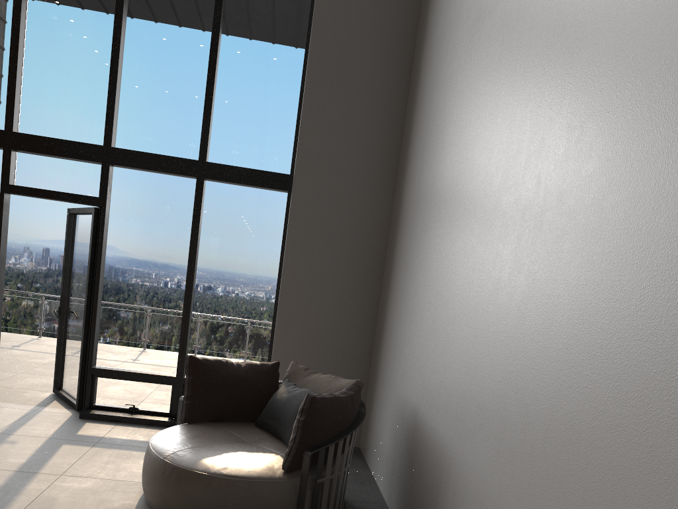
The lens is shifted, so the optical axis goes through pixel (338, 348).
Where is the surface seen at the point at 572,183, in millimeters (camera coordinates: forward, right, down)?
(2056, 828, -587)

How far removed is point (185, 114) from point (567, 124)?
13.8 feet

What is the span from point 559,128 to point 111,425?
4567 millimetres

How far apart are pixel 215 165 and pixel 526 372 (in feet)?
13.4

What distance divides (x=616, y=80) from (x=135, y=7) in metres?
4.92

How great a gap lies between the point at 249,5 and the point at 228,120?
105 cm

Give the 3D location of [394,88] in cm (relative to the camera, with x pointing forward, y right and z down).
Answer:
(534, 52, -240)

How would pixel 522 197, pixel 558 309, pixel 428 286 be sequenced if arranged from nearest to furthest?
pixel 558 309
pixel 522 197
pixel 428 286

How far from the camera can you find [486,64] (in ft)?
10.4

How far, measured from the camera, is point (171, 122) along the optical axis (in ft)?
17.8

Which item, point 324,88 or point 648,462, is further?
point 324,88

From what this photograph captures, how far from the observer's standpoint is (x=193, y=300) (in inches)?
222

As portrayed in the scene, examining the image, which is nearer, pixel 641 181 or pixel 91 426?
pixel 641 181

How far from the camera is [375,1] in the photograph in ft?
17.1

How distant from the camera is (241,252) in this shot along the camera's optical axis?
5634mm

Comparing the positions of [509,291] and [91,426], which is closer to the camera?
[509,291]

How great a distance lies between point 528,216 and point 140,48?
4495mm

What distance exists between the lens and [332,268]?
5474 millimetres

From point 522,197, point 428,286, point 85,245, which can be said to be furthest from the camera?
point 85,245

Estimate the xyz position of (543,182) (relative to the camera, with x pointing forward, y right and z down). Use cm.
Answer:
(229, 81, -66)

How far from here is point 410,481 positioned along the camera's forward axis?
372 centimetres

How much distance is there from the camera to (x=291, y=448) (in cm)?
348

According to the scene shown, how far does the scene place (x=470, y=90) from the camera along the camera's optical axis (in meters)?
3.43
